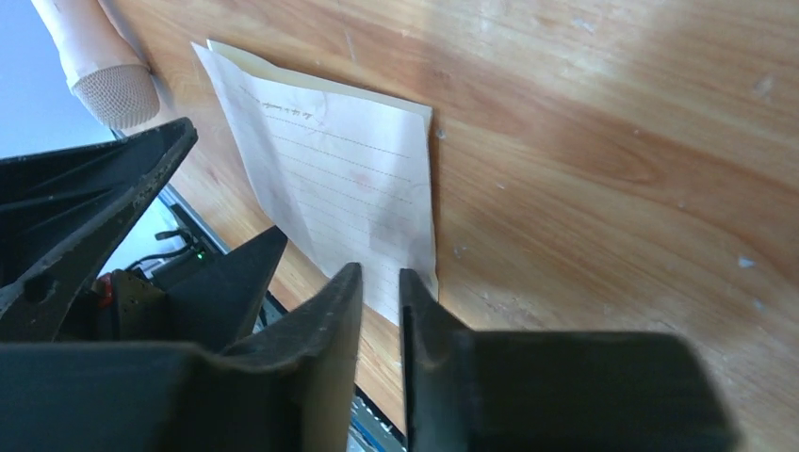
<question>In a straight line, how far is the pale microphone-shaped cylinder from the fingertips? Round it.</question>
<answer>~23 cm</answer>
